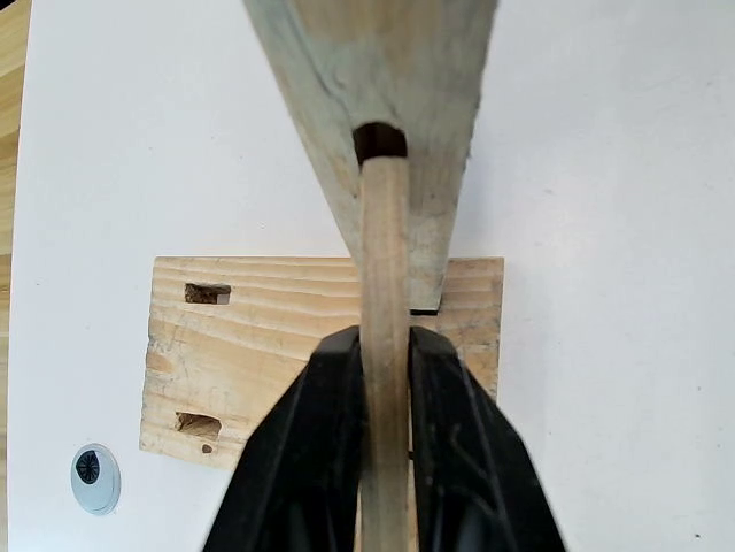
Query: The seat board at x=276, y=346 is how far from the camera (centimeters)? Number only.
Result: 16.2
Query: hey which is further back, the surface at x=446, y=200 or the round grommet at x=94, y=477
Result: round grommet at x=94, y=477
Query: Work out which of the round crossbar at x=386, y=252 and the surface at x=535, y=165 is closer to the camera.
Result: round crossbar at x=386, y=252
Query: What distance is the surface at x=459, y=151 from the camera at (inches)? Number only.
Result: 2.7
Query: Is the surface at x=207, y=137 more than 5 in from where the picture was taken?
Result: yes
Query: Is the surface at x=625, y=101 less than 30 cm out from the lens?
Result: yes
